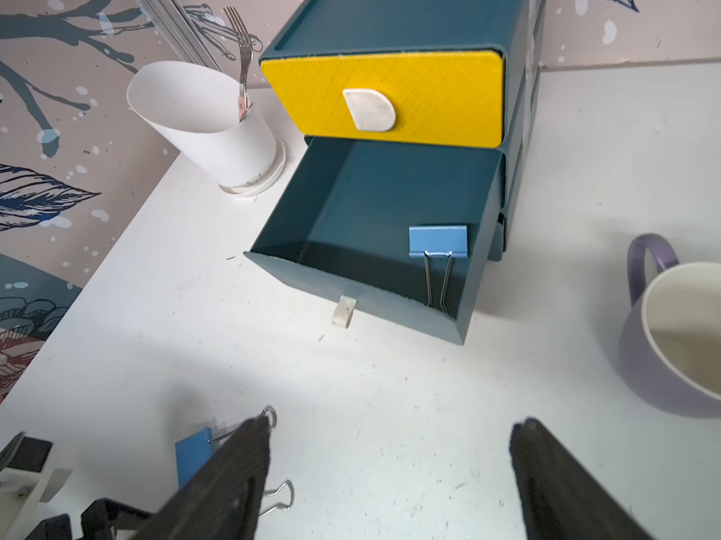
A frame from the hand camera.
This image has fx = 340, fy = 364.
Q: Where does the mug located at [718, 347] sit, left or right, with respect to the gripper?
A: right
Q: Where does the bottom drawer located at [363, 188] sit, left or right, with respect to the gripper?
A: left
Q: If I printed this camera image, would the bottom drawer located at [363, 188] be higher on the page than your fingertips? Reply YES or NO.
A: YES.
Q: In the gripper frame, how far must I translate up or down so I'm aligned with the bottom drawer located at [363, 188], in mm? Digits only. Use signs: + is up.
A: -28
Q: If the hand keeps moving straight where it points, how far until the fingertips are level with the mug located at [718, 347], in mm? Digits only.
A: 132
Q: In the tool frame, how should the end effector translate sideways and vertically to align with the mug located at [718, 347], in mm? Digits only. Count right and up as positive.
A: [242, -91]
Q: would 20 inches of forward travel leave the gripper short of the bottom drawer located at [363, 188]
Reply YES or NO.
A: NO.
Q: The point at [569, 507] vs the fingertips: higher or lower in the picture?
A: Lower.
